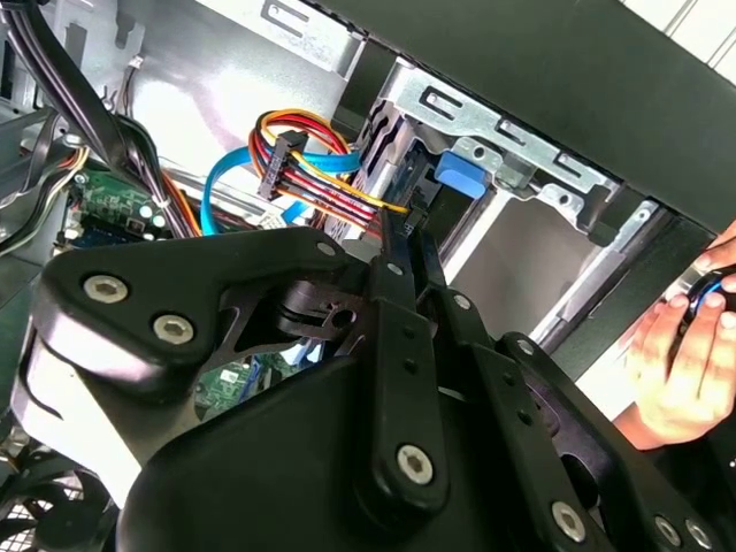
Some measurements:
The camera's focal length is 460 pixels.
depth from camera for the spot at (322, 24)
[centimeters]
Looks like 11.5 centimeters.
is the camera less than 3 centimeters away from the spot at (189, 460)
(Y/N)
N
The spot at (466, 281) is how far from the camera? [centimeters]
About 29.0 centimeters.
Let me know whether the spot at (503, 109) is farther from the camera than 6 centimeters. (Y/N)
Y
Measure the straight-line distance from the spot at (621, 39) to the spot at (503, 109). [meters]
That's roughly 0.033 meters.
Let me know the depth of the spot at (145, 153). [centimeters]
Close to 22.5 centimeters.
